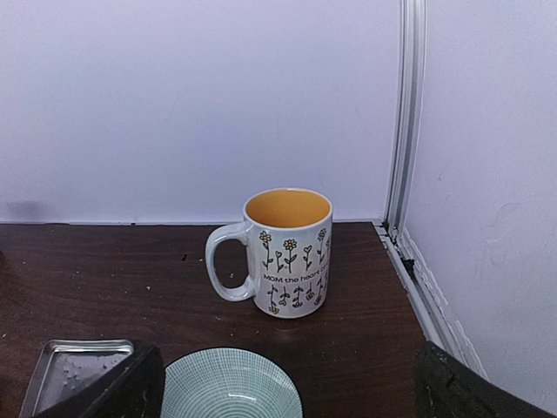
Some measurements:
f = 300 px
**If you measured straight from the pale blue bowl at (231, 387) to the flowered mug at (291, 253) with a ruler, what would you get? Tell me briefly.**
12.7cm

**If you measured straight from the point at (274, 291) to the point at (452, 399) with a ruler, what would you get? Tell me briefly.**
22.9cm

**If you measured straight from the point at (421, 205) to the point at (305, 52) with a ruler, what would you get? Tell me briefly.**
29.6cm

